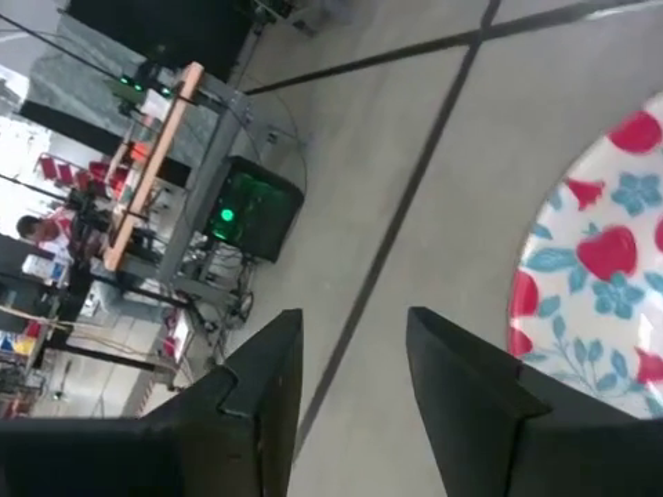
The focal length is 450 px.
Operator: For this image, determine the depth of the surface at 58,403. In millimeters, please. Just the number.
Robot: 3550
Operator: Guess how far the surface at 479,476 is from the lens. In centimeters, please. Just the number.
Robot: 7.1
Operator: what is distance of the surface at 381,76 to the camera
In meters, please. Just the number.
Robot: 2.461
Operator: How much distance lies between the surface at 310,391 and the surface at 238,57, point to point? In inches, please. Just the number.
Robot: 120.2
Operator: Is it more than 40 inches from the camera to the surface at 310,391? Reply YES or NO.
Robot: YES.
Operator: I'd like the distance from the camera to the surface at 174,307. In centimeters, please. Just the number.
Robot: 334.8
